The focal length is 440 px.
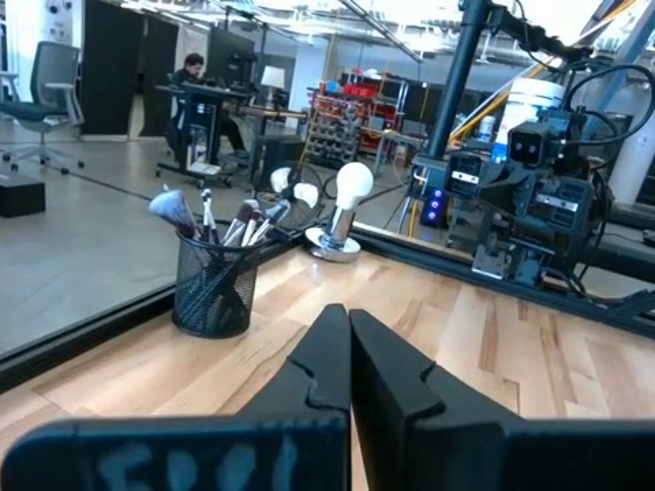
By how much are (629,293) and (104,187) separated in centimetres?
288.2

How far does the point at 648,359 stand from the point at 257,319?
379 millimetres

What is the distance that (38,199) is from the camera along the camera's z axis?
7.742 feet

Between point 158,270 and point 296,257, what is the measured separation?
1661 mm

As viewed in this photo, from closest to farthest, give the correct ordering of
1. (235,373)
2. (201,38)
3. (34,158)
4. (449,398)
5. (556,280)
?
(449,398) < (235,373) < (556,280) < (34,158) < (201,38)

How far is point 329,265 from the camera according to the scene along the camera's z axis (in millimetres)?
497

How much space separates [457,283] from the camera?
51.5 cm

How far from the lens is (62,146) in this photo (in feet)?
11.13

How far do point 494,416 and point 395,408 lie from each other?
1.5cm

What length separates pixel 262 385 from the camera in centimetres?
30.9

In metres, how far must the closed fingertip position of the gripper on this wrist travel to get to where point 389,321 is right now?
0.31

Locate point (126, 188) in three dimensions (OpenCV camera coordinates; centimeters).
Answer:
(-130.3, -36.6, 281.0)

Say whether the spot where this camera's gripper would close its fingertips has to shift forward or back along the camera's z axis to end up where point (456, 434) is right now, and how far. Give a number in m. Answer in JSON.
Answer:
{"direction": "back", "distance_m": 0.061}

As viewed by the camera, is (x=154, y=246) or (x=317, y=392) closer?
(x=317, y=392)

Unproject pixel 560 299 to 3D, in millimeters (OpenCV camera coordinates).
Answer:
(271, 63, 522)

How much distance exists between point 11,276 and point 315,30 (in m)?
2.75

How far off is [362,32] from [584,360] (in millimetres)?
3389

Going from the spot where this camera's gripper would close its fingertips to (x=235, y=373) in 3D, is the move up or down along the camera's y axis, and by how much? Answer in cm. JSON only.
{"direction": "down", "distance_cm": 7.1}

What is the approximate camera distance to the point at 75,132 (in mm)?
3642

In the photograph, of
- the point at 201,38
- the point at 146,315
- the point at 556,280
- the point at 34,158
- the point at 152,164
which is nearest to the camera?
the point at 146,315

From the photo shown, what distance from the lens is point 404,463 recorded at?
6.4 centimetres

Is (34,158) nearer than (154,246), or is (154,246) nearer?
(154,246)

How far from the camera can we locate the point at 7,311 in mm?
1539

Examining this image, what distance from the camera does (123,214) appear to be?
244.6 centimetres

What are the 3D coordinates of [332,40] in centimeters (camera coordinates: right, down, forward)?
(3.5, -158.1, 340.7)

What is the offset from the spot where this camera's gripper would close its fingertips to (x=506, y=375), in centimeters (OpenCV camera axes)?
(14.1, 8.7, 25.7)

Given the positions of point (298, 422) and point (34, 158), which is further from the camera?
point (34, 158)
